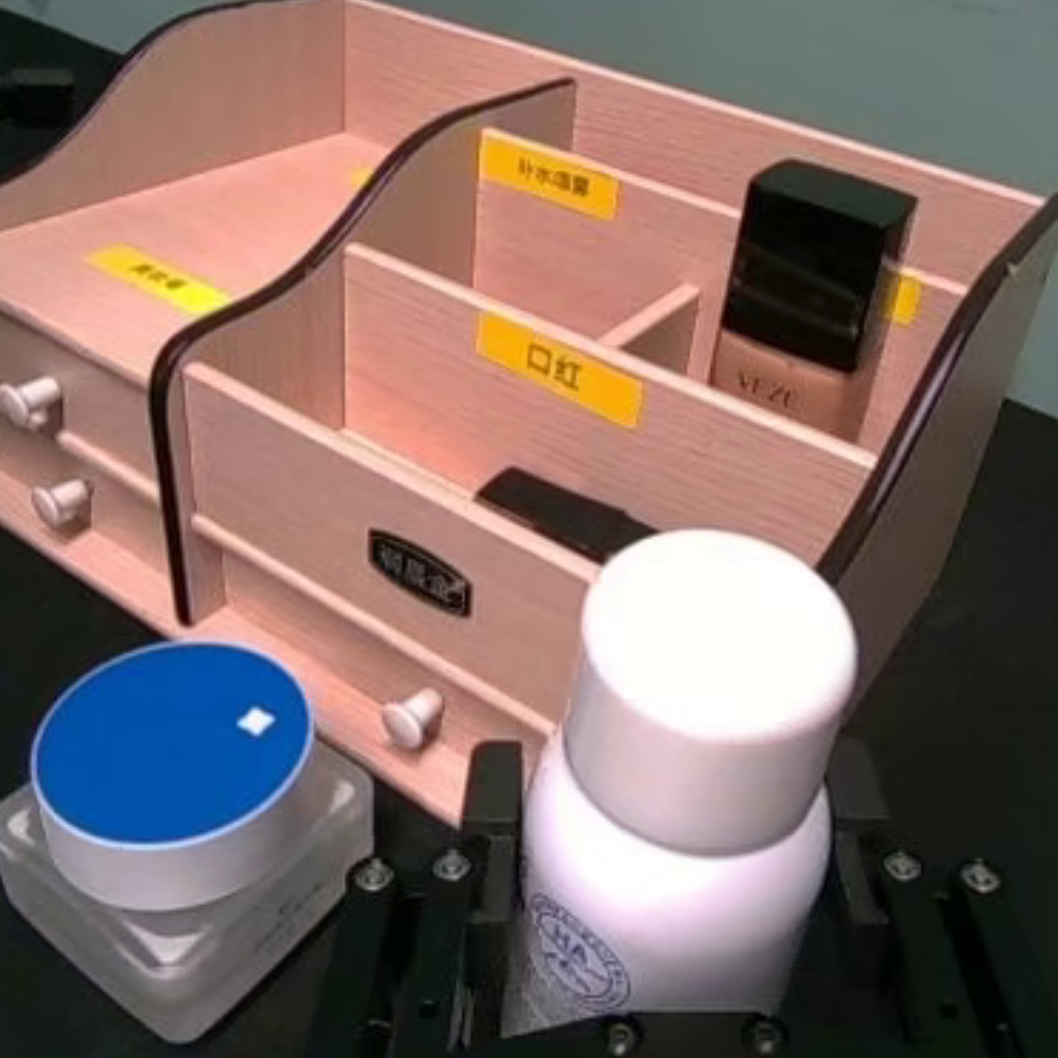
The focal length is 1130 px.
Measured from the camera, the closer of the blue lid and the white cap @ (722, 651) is the white cap.
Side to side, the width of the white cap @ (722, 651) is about 30 millimetres.
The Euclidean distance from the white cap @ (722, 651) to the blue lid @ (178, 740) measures 142 millimetres.
